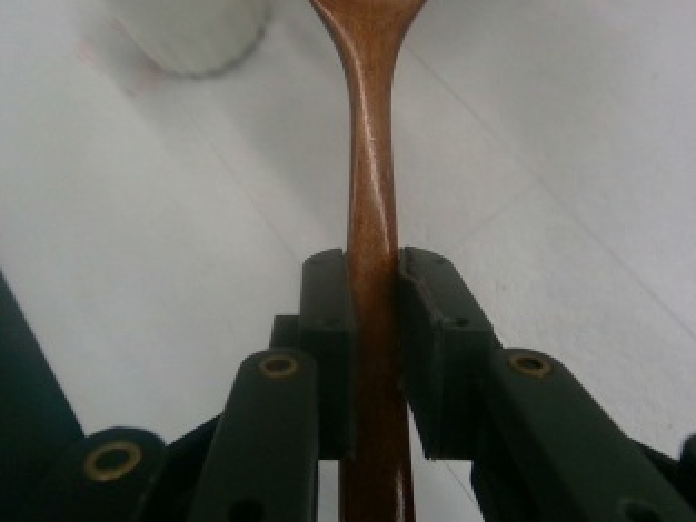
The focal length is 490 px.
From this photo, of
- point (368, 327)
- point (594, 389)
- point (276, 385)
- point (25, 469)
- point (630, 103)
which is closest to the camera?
point (276, 385)

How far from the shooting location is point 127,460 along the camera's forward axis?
55 mm

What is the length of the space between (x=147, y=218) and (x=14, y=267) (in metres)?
0.065

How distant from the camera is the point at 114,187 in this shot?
0.210m

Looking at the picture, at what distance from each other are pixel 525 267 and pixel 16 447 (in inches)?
10.83

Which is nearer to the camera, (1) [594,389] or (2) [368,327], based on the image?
(2) [368,327]

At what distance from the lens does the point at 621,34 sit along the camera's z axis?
195 millimetres

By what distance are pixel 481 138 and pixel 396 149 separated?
0.033 meters

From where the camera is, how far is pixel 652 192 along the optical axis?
0.180m

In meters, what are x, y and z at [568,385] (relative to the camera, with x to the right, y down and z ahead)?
(0.030, 0.017, 0.066)

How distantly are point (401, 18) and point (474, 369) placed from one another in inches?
3.31

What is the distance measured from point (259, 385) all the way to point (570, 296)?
143 millimetres

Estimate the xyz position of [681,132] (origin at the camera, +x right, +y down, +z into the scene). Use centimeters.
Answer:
(12.4, -4.8, 18.3)

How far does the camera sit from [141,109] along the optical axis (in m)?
0.218

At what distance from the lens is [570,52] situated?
0.196 metres

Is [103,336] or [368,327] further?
[103,336]

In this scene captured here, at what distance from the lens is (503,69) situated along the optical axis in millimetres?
198

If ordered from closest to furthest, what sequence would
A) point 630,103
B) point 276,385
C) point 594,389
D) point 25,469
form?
point 276,385, point 594,389, point 630,103, point 25,469

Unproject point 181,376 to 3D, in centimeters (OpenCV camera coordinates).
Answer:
(-6.6, 4.5, 18.7)

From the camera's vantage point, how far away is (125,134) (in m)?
0.216

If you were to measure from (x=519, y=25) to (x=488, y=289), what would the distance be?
0.369ft

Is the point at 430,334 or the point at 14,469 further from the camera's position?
the point at 14,469

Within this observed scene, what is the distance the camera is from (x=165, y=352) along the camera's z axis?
0.190 meters
